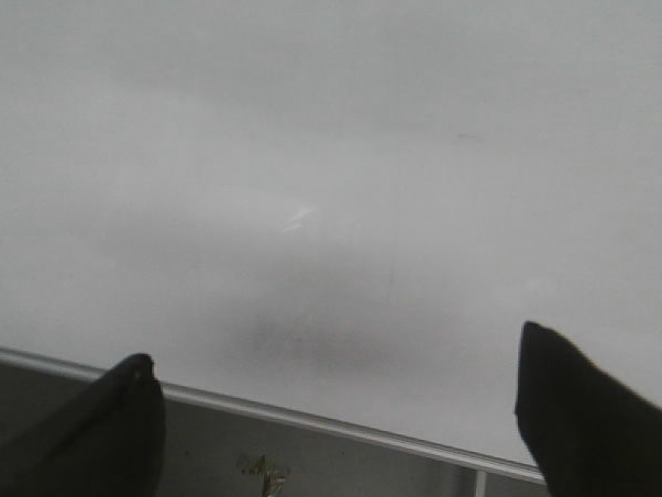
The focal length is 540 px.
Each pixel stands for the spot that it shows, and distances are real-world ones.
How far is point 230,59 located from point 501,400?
27.8 centimetres

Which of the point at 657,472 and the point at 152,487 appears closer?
the point at 657,472

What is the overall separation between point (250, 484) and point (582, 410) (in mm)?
1065

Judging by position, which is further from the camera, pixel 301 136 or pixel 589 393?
pixel 301 136

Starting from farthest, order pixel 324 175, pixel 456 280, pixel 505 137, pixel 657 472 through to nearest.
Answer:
pixel 456 280, pixel 324 175, pixel 505 137, pixel 657 472

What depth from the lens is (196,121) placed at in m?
0.280

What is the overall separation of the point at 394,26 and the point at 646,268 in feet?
0.598

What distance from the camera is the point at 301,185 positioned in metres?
0.292

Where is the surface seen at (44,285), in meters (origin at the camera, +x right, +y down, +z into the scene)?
(-0.194, 0.025, 0.370)

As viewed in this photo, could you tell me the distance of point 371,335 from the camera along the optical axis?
354mm

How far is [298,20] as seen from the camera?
242mm

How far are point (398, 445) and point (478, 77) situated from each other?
0.285 meters

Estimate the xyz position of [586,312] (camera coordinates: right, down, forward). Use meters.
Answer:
(0.146, 0.037, 0.311)

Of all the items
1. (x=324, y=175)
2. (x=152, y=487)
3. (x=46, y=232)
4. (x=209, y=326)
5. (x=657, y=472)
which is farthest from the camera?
(x=209, y=326)

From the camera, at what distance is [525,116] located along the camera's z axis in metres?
0.251

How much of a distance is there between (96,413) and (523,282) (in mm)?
263

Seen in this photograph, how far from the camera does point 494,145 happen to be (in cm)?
26.2

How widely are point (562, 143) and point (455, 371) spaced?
0.556ft

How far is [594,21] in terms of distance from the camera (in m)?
0.224

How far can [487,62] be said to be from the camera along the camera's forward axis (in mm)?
240

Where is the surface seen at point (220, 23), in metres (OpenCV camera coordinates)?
(-0.051, -0.103, 0.248)

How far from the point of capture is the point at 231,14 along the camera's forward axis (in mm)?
245
